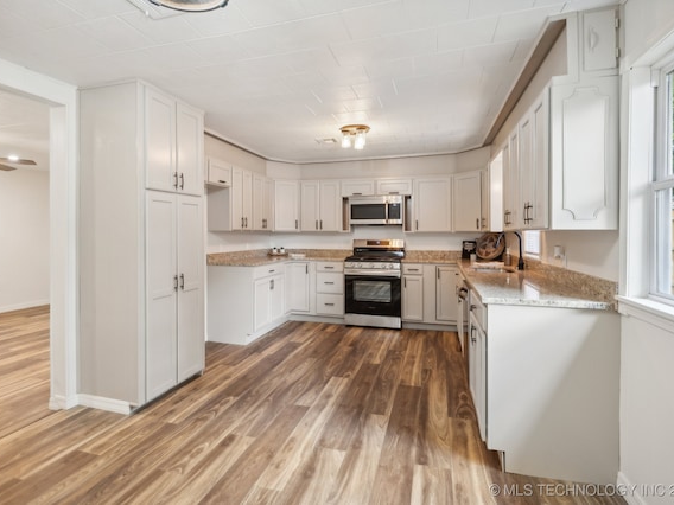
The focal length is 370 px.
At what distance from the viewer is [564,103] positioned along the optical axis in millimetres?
1912

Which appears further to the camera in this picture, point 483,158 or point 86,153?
point 483,158

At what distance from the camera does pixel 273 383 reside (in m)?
3.17

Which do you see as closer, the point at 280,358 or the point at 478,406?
the point at 478,406

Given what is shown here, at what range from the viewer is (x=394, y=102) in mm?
3177

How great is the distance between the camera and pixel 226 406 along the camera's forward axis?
8.96 feet

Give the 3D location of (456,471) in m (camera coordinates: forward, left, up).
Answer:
(2.00, -0.64, -1.18)

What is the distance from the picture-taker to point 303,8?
6.01 feet

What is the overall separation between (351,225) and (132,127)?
348cm

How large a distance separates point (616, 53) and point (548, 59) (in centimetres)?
52

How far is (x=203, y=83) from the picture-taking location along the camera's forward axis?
2.70m

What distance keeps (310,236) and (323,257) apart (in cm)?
49

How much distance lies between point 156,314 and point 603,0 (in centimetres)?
330

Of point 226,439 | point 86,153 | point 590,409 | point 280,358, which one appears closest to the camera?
point 590,409

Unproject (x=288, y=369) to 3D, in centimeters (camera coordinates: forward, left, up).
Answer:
(351, 47, -112)

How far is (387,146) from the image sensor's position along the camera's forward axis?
4.73 meters

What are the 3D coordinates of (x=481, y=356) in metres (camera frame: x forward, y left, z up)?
(2.22, -0.85, -0.62)

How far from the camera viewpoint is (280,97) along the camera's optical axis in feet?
9.91

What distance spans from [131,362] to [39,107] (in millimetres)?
2420

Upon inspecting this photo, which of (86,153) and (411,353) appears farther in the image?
(411,353)

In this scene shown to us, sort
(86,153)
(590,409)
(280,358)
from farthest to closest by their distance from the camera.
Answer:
(280,358) > (86,153) > (590,409)

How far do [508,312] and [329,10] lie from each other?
181cm

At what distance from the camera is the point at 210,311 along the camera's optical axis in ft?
14.5
